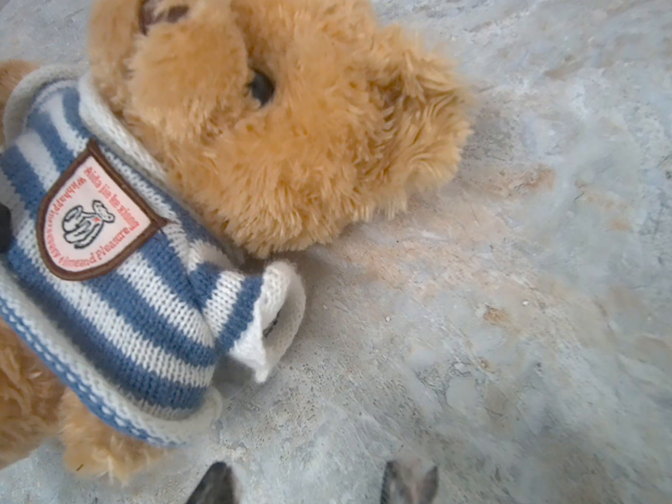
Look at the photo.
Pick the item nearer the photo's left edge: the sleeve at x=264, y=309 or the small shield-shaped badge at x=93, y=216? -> The small shield-shaped badge.
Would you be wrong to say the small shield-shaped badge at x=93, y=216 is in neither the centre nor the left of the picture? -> Yes.
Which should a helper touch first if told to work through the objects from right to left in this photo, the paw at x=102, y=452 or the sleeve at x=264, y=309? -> The sleeve.
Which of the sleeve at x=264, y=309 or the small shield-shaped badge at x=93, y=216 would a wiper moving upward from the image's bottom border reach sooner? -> The sleeve.
